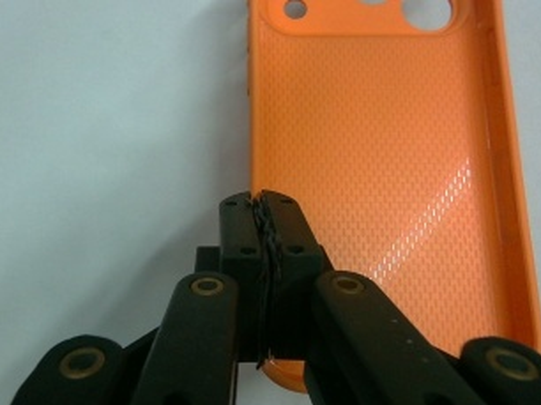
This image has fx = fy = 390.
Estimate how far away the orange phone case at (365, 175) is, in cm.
9.5
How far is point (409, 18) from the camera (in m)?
0.15
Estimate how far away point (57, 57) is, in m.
0.16
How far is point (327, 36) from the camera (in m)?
0.11
